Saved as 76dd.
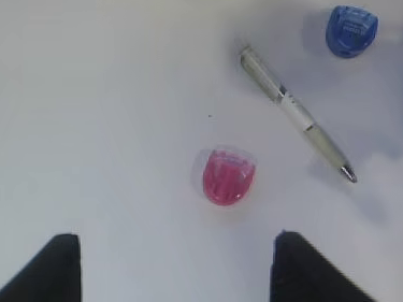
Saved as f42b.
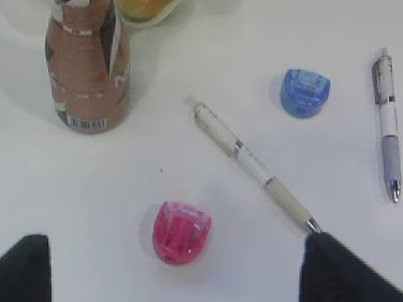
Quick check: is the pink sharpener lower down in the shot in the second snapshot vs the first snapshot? yes
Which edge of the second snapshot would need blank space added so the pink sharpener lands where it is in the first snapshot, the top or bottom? bottom
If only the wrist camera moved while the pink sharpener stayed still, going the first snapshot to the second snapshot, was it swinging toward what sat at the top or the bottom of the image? the top
